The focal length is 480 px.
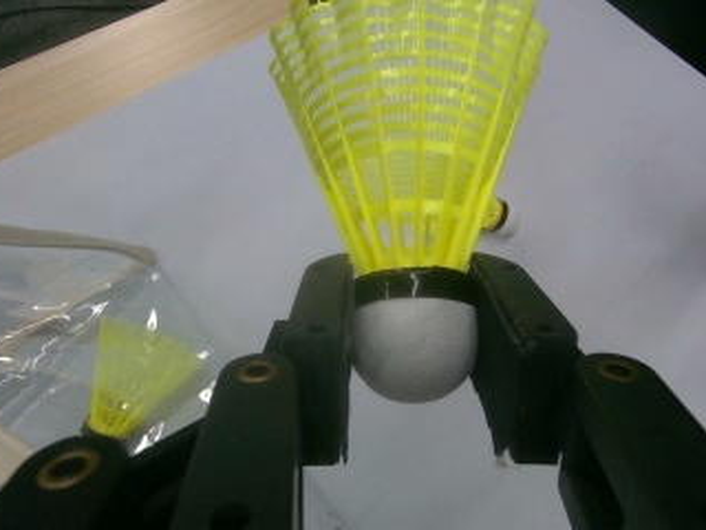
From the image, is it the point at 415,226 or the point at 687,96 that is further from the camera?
the point at 687,96

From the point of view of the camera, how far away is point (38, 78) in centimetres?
40.7

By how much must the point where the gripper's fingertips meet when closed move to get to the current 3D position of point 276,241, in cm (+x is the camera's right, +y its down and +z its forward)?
(-6.9, -2.5, 24.6)

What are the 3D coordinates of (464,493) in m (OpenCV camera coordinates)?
(0.072, 0.148, 0.308)

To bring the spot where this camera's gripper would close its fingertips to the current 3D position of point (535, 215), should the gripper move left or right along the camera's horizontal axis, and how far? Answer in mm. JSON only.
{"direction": "right", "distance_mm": 141}

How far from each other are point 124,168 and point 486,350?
352 mm

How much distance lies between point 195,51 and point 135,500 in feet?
1.51

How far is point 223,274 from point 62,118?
200mm

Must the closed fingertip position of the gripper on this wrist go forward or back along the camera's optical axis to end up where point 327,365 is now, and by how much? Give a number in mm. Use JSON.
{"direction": "back", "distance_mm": 38}

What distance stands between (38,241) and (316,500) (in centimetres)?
21.3

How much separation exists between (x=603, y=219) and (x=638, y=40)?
0.24 meters

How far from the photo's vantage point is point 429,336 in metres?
0.09

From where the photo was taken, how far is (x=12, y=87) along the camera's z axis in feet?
1.31

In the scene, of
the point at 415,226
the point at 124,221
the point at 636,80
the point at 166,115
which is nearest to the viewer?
the point at 415,226

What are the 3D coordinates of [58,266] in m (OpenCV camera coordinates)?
(-0.198, 0.001, 0.324)

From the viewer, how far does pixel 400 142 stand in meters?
0.10

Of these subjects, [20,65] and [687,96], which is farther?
[687,96]

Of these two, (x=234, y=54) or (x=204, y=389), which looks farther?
(x=234, y=54)

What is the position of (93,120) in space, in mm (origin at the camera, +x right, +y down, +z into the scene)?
(-203, -113, 377)

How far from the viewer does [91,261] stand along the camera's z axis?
32.7 cm

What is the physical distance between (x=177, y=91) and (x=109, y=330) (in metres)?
0.22

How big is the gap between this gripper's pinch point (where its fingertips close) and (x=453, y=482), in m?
0.24

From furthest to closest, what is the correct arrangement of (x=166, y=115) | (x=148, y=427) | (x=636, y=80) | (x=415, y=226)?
1. (x=636, y=80)
2. (x=166, y=115)
3. (x=148, y=427)
4. (x=415, y=226)

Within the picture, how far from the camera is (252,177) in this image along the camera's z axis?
0.38 meters

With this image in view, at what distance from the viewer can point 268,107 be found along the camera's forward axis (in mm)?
406

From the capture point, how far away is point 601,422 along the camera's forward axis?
2.41 inches

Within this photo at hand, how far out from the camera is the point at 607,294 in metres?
0.38
